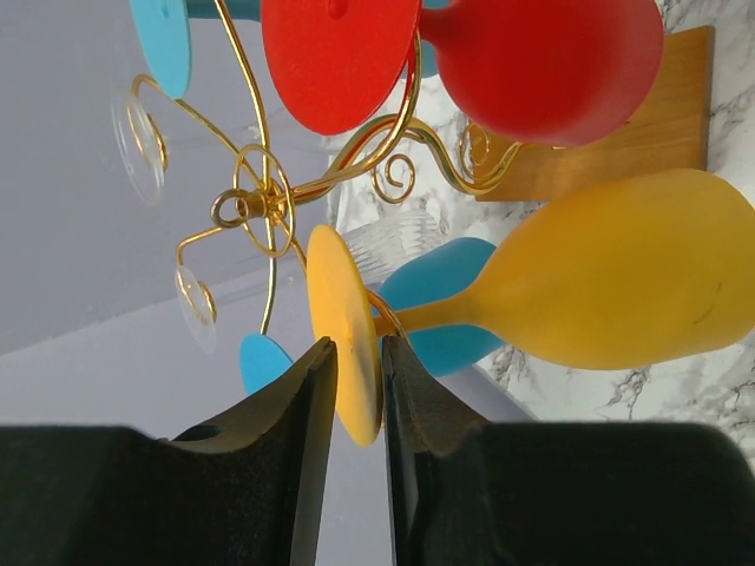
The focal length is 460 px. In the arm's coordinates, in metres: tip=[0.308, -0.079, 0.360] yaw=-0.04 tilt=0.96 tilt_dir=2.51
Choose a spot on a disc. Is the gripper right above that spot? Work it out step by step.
Disc: pixel (339, 307)
Spot straight below the gripper: (429, 317)
Gap right in the image ≈ -0.016 m
Gap up in the image ≈ 0.007 m
Image right, in the arm's axes = (cos(yaw), sin(yaw)) = (cos(-0.04), sin(-0.04)) = (0.999, -0.040)
Image up, in the arm's axes = (-sin(yaw), cos(yaw)) = (0.040, 0.999)
Move = gap right × image right + gap up × image up = -0.016 × (0.999, -0.040) + 0.007 × (0.040, 0.999) = (-0.016, 0.008) m
Goal = tip + move = (0.308, -0.079) + (-0.016, 0.008) = (0.292, -0.071) m
Length of the move = √((-0.016)² + 0.008²) = 0.018 m
Lined up (within 0.02 m)? 0.018 < 0.02, so yes
